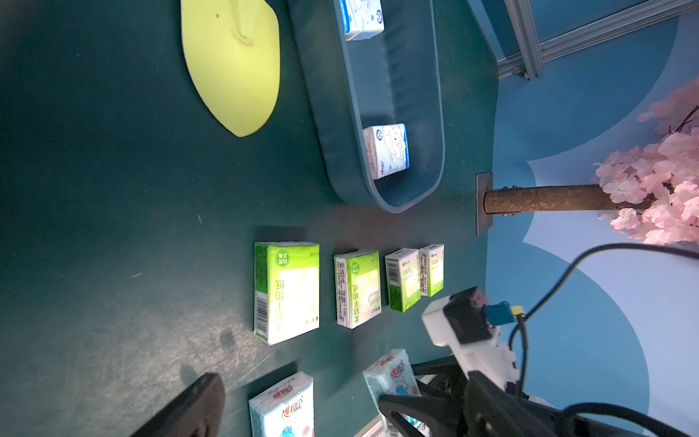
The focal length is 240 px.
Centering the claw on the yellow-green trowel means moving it 8.1 centimetres left and 11.0 centimetres up.
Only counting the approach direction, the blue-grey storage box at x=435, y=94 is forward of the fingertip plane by 25.6 centimetres.
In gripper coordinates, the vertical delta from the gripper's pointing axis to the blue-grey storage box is 9.5 centimetres up.
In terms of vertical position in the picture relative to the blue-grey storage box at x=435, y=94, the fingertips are further down.
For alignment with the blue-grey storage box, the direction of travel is right.
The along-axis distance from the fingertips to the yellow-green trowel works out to 14.9 centimetres.
